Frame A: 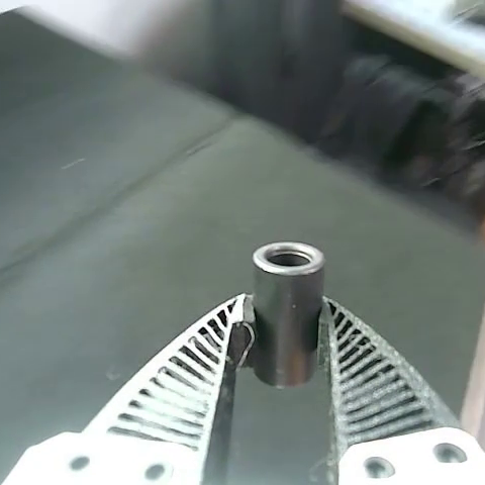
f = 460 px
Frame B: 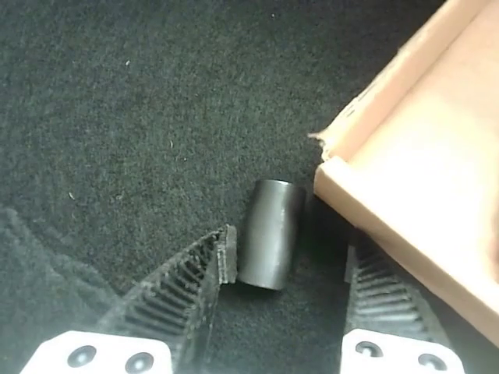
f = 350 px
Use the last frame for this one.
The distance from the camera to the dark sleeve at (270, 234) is 122 mm.
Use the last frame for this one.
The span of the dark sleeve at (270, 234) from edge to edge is 21 mm.
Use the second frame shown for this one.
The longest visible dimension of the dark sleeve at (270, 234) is 37 mm.
